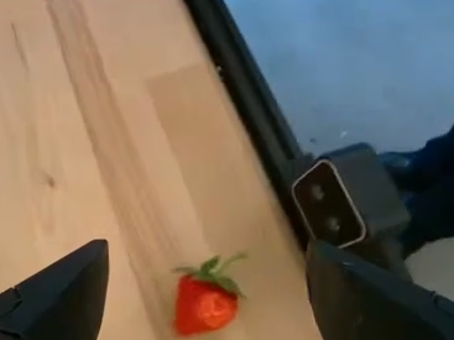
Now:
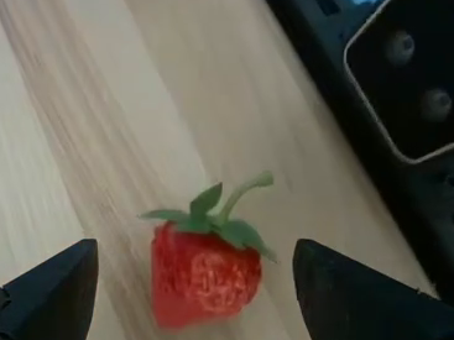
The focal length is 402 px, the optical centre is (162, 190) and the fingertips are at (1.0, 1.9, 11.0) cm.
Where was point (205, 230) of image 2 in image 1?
[209, 280]
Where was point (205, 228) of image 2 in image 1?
[209, 279]
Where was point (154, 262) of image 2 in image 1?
[178, 297]
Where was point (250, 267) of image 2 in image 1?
[232, 303]
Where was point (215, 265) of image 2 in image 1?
[214, 300]
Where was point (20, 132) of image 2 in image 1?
[98, 211]
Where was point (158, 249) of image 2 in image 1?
[182, 287]
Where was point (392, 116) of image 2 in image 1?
[314, 225]
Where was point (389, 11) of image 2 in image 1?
[312, 175]
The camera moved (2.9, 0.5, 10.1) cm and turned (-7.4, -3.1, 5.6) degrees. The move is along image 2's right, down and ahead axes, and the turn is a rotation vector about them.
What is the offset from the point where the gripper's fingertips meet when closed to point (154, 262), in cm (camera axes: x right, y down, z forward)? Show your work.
Match in image 1: (178, 297)
Lens distortion: small
Without the rotation = (178, 297) rotated by (7.4, 3.1, -5.6) degrees = (207, 240)
Shift in x = 207 − 154 = 53 px
Pixels from centre = 207 − 162 = 45 px
Depth = (focal length × move right − pixels from centre × move ahead) ÷ shift = (402 × 2.9 − 45 × 10.1) ÷ 53 = (1165.8 − 454.5) ÷ 53 = 711.3 ÷ 53 = 13.4 cm
Right of the camera = (x − centre x) × depth ÷ focal length = (154 − 162) × 13.4 ÷ 402 = -0.3 cm
Down from the camera = (y − centre y) × depth ÷ focal length = (262 − 190) × 13.4 ÷ 402 = 2.4 cm
From the fingertips = (right, down, depth) − fingertips = (-0.3, 2.4, 13.4) − (1.0, 1.9, 11.0) = (-1.3, 0.5, 2.4) cm
Would closing now pinch that exact spot? no
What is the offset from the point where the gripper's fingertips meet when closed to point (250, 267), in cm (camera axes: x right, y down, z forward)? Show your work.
Match in image 1: (232, 303)
Lens distortion: small
Without the rotation = (232, 303) rotated by (7.4, 3.1, -5.6) degrees = (261, 241)
Shift in y = 241 − 267 = -26 px
Pixels from centre = 241 − 190 = 51 px
Depth = (focal length × move down − pixels from centre × move ahead) ÷ shift = (402 × 0.5 − 51 × 10.1) ÷ (-26) = (201 − 515.1) ÷ (-26) = -314.1 ÷ (-26) = 12.1 cm
Right of the camera = (x − centre x) × depth ÷ focal length = (250 − 162) × 12.1 ÷ 402 = 2.6 cm
Down from the camera = (y − centre y) × depth ÷ focal length = (267 − 190) × 12.1 ÷ 402 = 2.3 cm
From the fingertips = (right, down, depth) − fingertips = (2.6, 2.3, 12.1) − (1.0, 1.9, 11.0) = (1.6, 0.4, 1.1) cm
Would closing now pinch that exact spot? maybe
